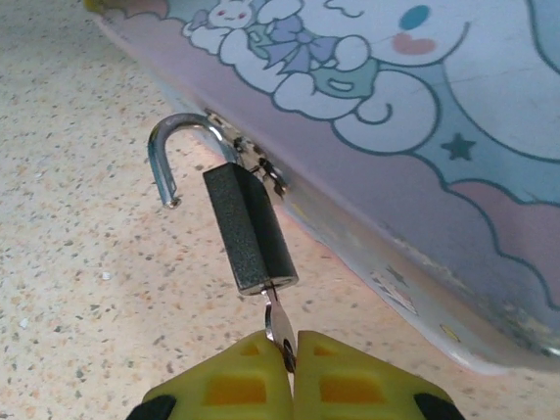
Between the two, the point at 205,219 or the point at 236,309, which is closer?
the point at 236,309

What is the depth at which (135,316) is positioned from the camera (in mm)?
154

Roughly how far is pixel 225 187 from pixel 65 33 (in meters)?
0.25

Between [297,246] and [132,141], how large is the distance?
108 millimetres

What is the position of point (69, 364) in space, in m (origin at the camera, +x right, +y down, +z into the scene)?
(-0.084, 0.062, 0.152)

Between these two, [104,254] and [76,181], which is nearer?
[104,254]

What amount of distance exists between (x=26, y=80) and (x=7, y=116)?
0.03 meters

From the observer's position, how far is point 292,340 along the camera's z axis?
8.6 cm

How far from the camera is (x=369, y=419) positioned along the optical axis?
5.8cm

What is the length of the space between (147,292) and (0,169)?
13.2 centimetres

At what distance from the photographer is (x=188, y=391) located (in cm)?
6.5

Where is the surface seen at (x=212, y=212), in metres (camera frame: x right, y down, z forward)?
(-0.029, 0.001, 0.166)

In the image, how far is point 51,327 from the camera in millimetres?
162

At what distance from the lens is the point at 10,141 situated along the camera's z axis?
8.93 inches

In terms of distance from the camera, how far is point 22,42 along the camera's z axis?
274 mm

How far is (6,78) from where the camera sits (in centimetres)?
25.8

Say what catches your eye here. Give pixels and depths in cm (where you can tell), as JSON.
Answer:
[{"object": "slim dark-grey metal key", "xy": [279, 325], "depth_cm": 8.6}, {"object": "small dark metal padlock", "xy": [252, 229], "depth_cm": 8.4}, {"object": "lilac-grey rectangular cartoon-print tin", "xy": [444, 99]}]
